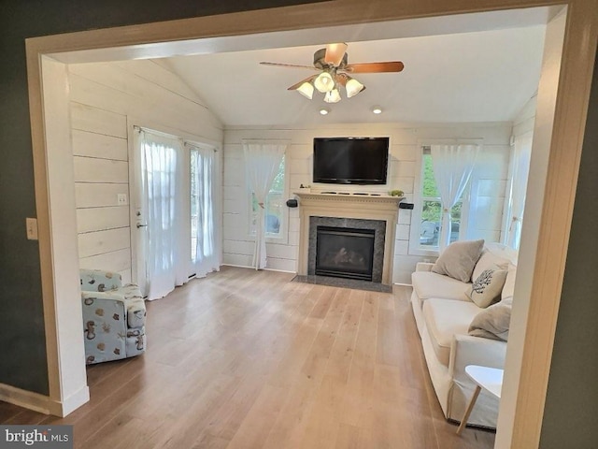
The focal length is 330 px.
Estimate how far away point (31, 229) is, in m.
1.82
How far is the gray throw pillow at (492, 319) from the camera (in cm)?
199.2
